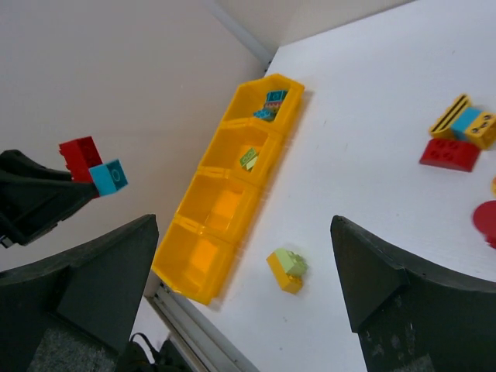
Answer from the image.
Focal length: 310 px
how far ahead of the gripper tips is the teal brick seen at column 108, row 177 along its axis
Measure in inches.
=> 4.9 in along the approach axis.
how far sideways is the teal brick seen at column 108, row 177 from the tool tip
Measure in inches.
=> From here, 5.7 in to the left.
